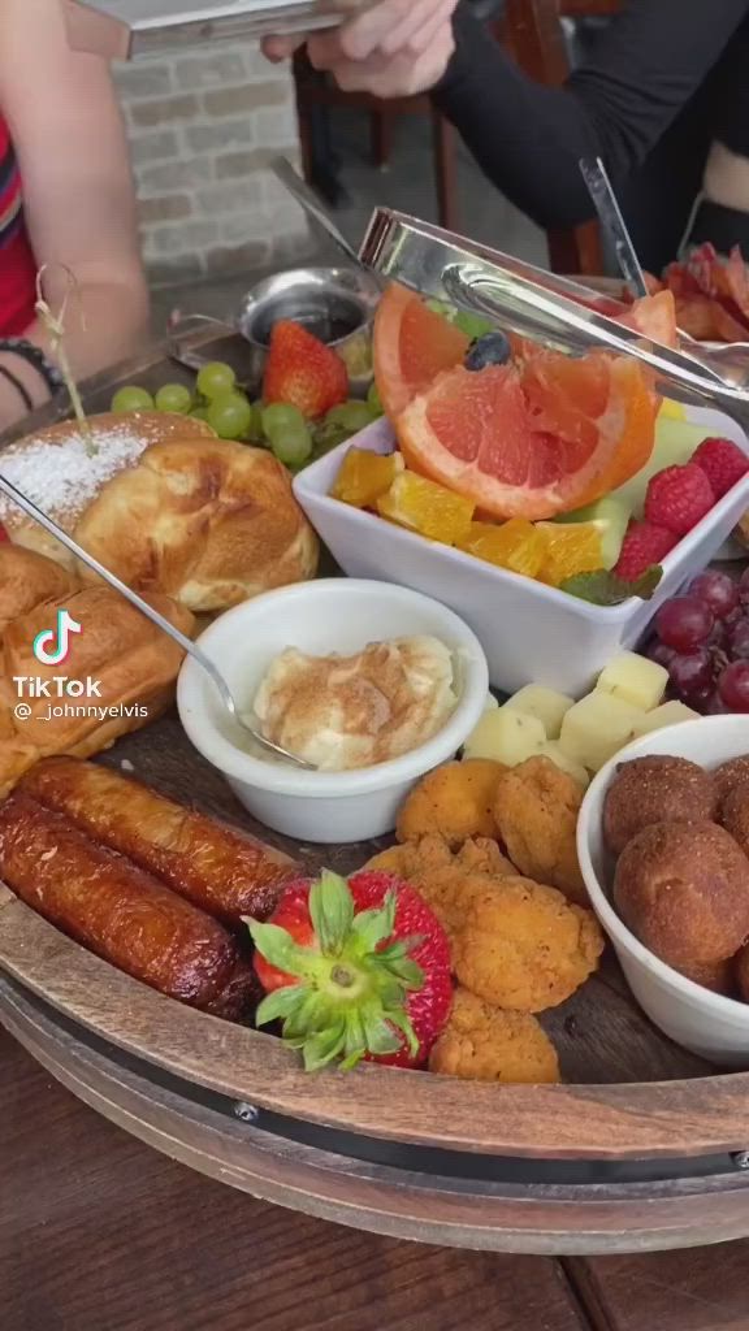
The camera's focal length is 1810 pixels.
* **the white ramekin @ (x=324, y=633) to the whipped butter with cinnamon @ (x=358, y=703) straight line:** 5.0cm
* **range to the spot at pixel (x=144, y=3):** 55.6cm
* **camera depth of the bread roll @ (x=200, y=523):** 60.8cm
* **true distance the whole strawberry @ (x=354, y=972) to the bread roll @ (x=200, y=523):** 19.7cm
